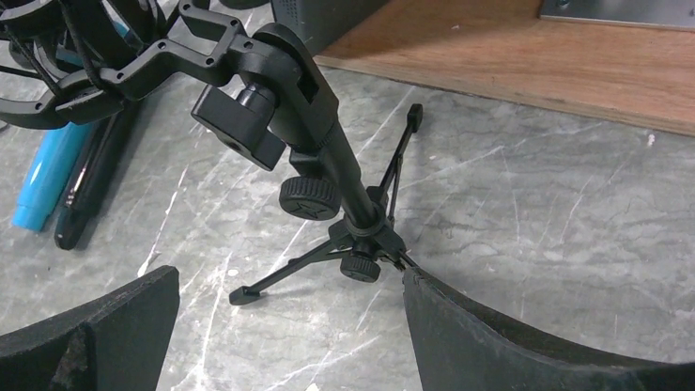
fingertip approach offset of the small tripod stand at (359, 246) (centimeters) = 5.2
the small tripod stand at (359, 246) left or right of hand = right
